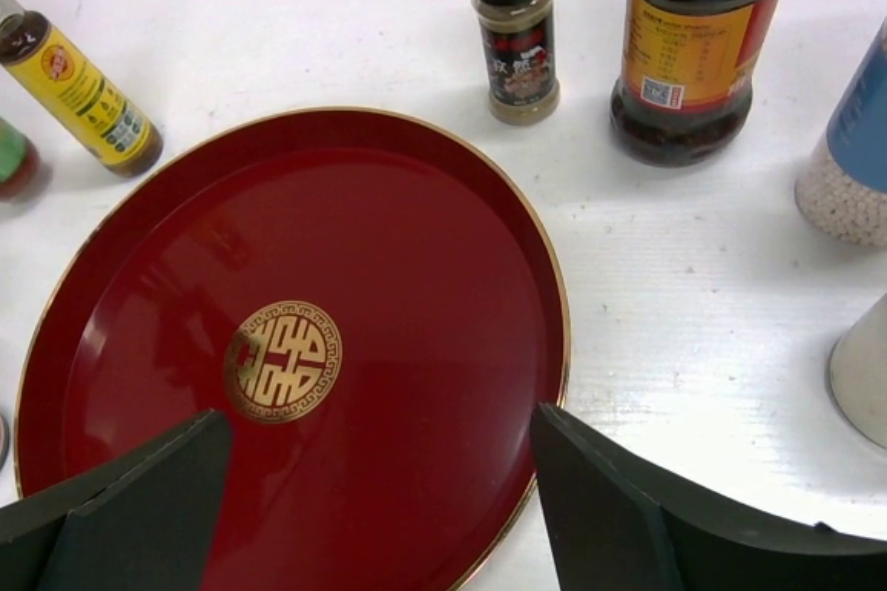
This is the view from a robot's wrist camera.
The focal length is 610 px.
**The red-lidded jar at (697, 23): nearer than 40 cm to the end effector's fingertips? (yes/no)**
yes

